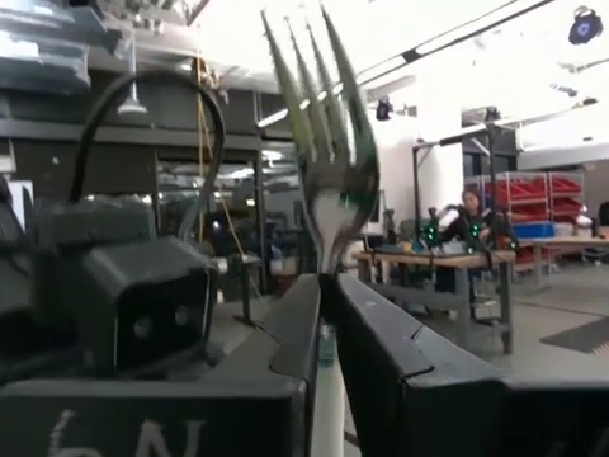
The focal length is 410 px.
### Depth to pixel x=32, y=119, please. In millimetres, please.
4142 millimetres

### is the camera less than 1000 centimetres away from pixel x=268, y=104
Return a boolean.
true

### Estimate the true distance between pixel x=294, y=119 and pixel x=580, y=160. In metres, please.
6.149 metres

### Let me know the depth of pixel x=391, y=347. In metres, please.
0.069 metres

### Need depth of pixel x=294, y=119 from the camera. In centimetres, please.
11.6 centimetres

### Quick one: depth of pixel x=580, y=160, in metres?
5.154 metres

